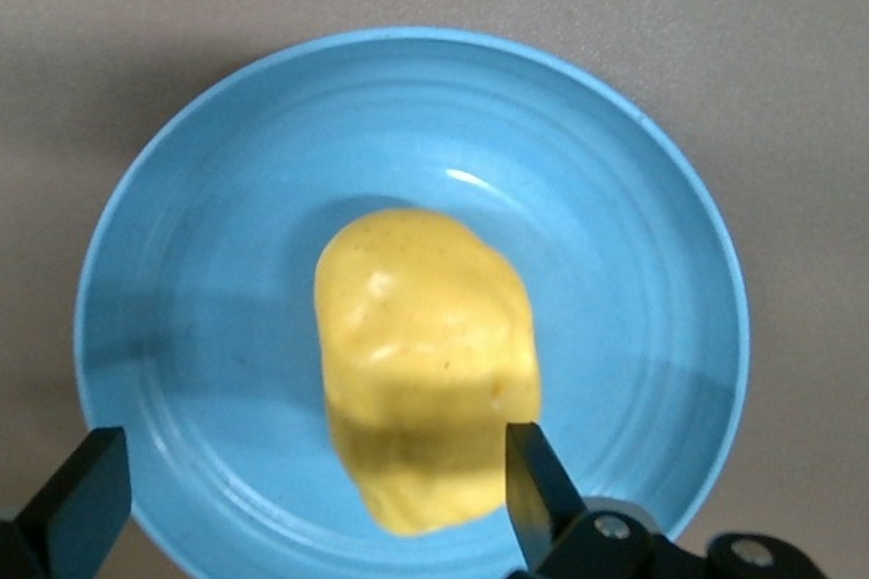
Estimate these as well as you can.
**Question:** One statement says the plate located at (209,224) is right of the image centre; another says it is left. Which should be accepted, the first or the second?
**Answer:** The second

**Question:** If one arm comes in from the left edge of the photo and another from the right, which arm is nearer to the plate located at (209,224), left or right?
**Answer:** Left

